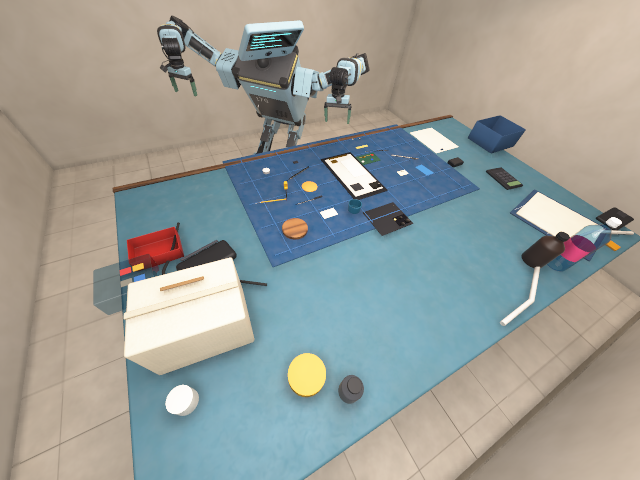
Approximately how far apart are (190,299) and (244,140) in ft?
8.703

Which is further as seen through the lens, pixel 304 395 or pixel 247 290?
pixel 247 290

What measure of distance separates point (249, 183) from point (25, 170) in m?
2.043

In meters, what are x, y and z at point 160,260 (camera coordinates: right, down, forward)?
(-0.639, 0.082, 1.026)

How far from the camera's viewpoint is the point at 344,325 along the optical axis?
0.946 metres

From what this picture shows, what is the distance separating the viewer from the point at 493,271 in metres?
1.153

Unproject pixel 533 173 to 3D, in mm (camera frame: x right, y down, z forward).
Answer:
(1395, -434, 1673)

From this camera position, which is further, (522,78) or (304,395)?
(522,78)

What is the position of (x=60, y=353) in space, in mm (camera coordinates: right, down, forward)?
(-1490, 652, 1470)

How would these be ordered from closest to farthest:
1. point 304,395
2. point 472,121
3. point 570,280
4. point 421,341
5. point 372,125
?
point 304,395
point 421,341
point 570,280
point 472,121
point 372,125

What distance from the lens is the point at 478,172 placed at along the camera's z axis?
5.351 feet

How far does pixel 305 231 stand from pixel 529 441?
1432 mm

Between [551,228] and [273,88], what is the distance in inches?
67.60

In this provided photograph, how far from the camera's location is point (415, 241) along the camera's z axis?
1.228 metres

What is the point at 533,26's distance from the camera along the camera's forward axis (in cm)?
206.8

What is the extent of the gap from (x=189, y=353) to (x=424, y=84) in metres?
3.625

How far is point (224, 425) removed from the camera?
73.6 centimetres

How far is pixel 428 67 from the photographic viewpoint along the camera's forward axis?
2.984 metres

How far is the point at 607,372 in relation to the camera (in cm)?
136.3

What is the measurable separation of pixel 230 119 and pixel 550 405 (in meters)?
3.480

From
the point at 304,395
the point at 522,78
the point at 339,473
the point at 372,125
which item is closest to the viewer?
the point at 304,395

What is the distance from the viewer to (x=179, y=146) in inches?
109.53

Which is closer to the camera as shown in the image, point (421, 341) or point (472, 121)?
point (421, 341)
